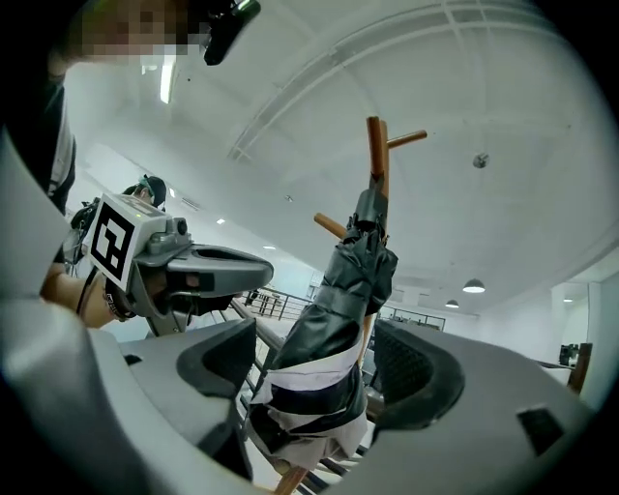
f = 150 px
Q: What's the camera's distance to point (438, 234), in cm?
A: 292.9 centimeters
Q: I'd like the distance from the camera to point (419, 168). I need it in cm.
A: 189.1 centimeters
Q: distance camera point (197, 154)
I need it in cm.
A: 249.4 centimeters
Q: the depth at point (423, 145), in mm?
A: 1526 millimeters
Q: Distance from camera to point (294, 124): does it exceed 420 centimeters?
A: Nope
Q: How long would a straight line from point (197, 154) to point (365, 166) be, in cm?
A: 363.7 centimeters
